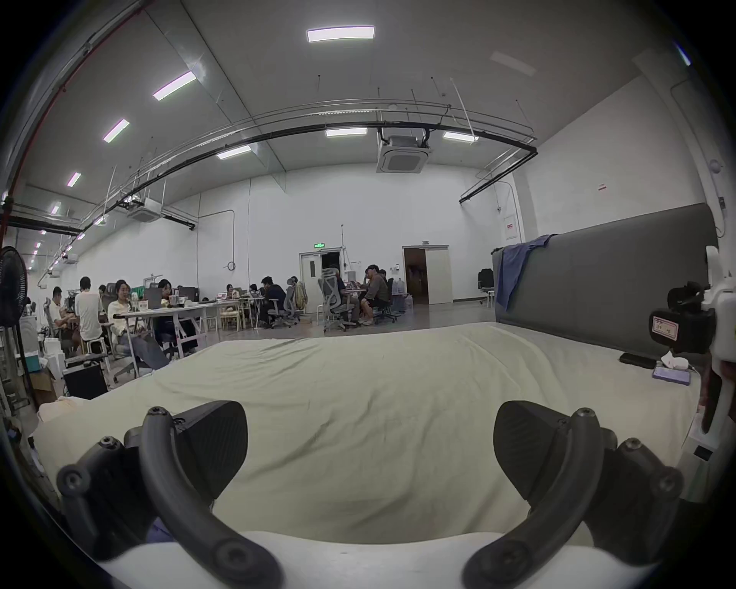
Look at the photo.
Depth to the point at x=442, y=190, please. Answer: 7.31 m
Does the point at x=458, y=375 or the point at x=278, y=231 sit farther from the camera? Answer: the point at x=278, y=231
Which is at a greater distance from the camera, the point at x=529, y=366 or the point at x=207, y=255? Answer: the point at x=207, y=255
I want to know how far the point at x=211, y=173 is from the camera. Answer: 5.75 m
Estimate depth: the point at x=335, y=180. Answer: 7.14 m
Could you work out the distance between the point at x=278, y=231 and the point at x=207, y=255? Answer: 3.15 m
